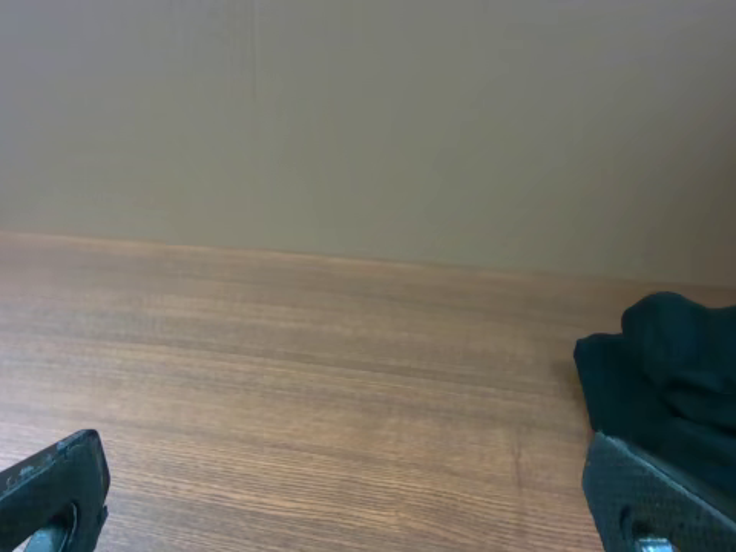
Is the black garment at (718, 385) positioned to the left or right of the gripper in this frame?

right

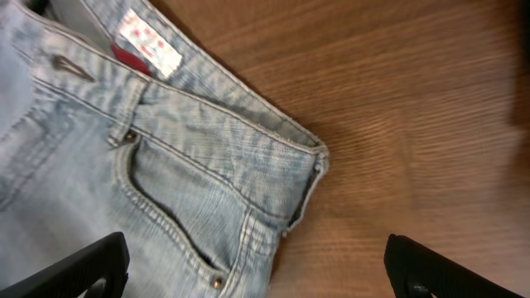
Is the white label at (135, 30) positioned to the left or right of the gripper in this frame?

left

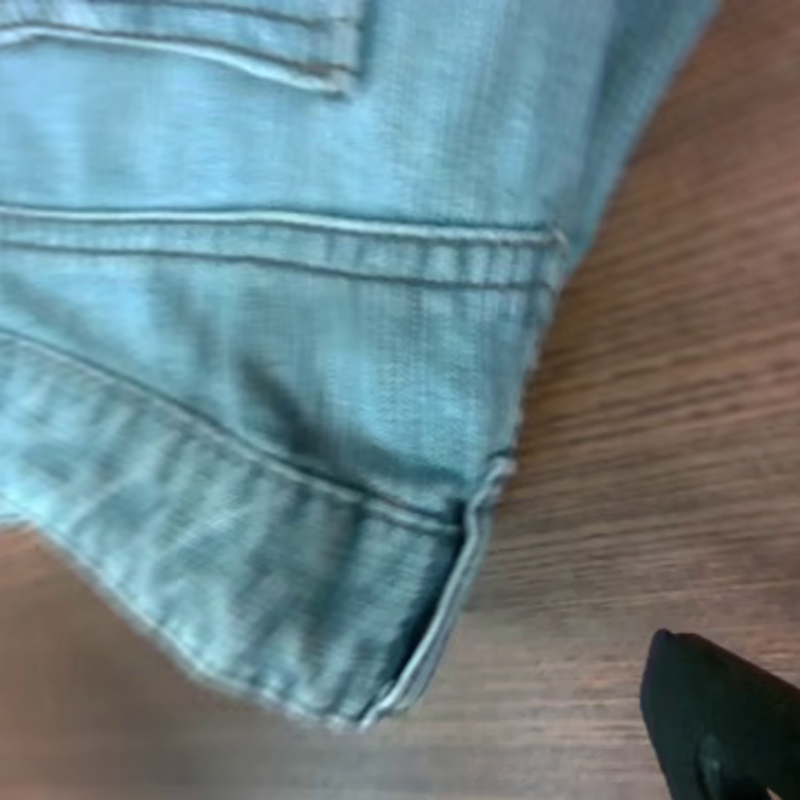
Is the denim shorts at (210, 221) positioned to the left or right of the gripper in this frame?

left

